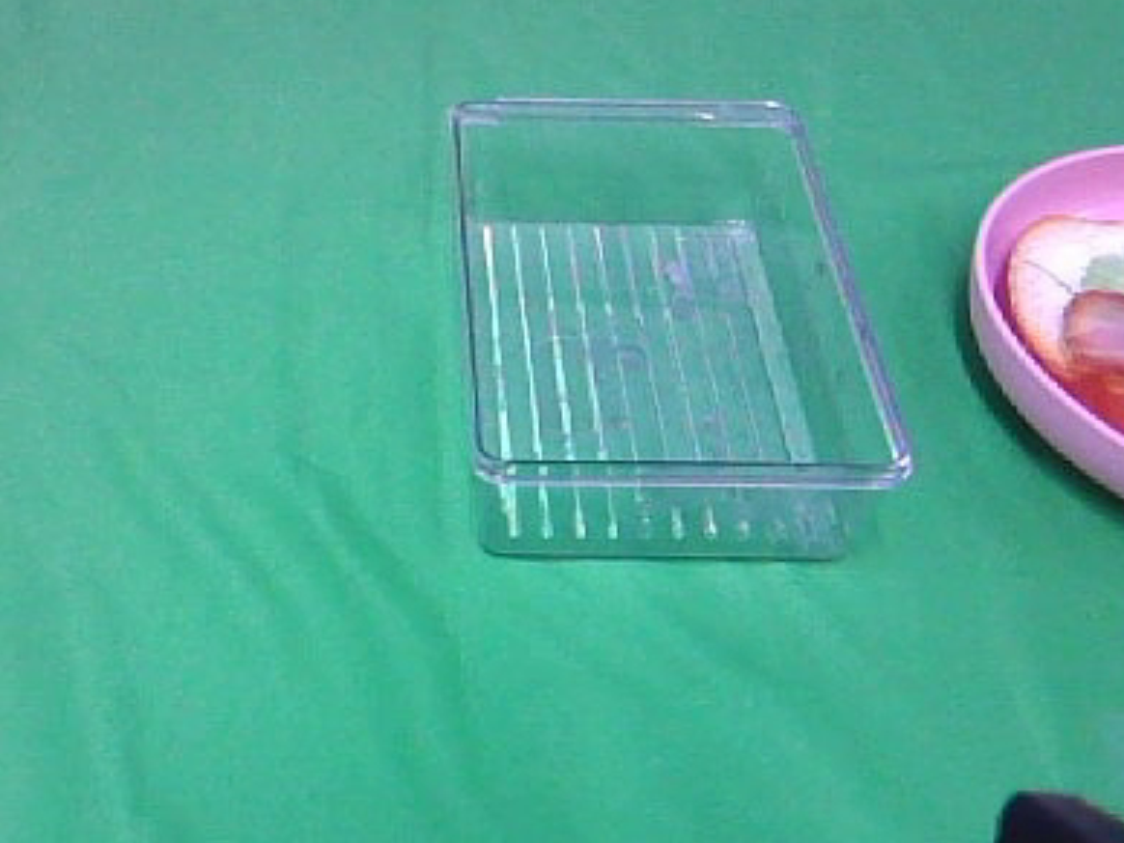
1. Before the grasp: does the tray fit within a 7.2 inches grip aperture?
Yes
